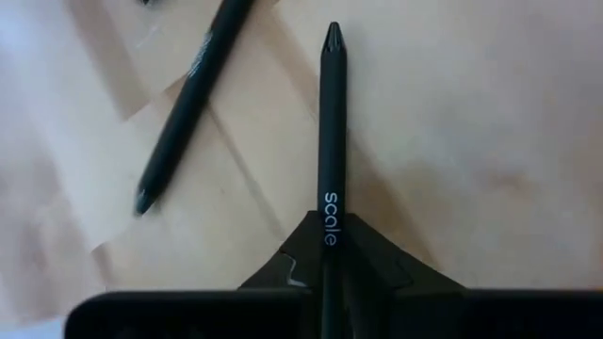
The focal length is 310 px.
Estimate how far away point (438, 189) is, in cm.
10.6
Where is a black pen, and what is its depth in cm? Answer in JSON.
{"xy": [210, 60], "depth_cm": 12.4}
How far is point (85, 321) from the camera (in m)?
0.036
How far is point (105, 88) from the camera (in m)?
0.145
